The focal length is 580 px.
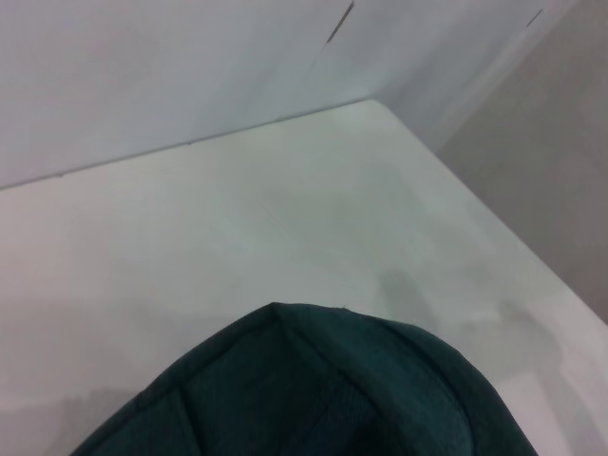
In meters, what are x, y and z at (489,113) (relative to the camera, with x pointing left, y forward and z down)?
(-0.479, 1.459, -0.294)

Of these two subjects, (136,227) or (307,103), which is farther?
(307,103)

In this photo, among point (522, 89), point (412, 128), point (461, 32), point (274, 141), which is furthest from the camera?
point (522, 89)

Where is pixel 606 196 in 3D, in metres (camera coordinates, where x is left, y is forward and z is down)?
(-0.748, 1.419, -0.084)

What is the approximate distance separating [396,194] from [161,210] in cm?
30.5

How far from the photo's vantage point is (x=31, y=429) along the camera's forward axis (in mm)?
305

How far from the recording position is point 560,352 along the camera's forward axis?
2.070 feet

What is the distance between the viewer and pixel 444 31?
0.770 meters

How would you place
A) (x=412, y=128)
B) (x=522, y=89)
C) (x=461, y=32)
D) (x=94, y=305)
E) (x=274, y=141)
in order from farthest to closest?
(x=522, y=89), (x=412, y=128), (x=461, y=32), (x=274, y=141), (x=94, y=305)

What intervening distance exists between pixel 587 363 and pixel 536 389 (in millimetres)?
120

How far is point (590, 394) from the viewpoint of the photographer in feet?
2.006

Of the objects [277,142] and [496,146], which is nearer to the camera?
[277,142]

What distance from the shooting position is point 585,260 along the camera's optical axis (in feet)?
4.948

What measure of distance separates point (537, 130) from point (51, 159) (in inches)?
50.85

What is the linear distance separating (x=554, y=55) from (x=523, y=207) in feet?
1.262

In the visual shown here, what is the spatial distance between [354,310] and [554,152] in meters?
1.124

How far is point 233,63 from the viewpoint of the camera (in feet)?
1.492

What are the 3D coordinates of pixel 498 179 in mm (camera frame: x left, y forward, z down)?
(-521, 1516, -135)

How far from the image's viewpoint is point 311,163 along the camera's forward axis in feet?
1.983

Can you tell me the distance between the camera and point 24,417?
0.306m

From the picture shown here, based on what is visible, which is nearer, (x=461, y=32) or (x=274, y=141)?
(x=274, y=141)

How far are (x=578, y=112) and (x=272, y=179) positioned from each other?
1.086 metres

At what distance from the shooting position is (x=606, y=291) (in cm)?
151.8
